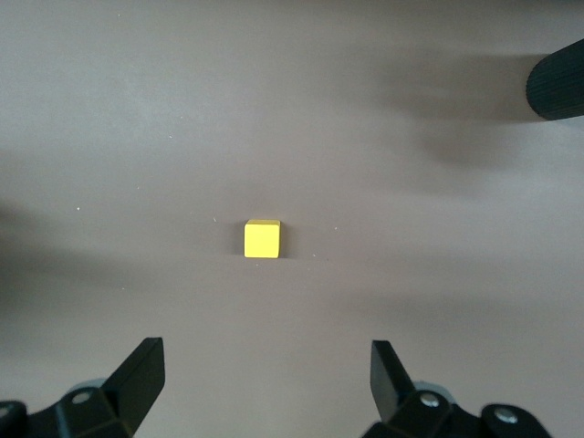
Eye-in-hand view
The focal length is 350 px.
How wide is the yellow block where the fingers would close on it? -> 0.051m.
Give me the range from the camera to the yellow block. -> 0.517m.
